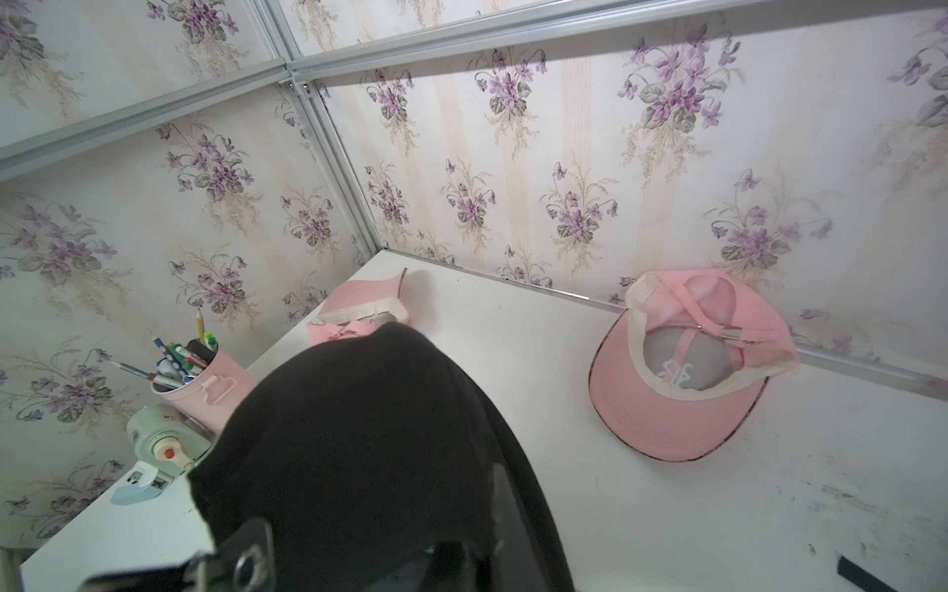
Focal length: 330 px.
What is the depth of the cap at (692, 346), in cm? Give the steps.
True size ≈ 26.4 cm
Edge pixels: (614, 432), (748, 287)
Size in the image = sqrt((748 - 614)^2 + (432 - 287)^2) = 197 px
Distance from the camera = focal length * true size / size in the image = 330 * 26.4 / 197 = 44.2 cm
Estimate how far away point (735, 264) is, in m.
0.458
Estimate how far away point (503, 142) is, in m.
0.534
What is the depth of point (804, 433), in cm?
37.2
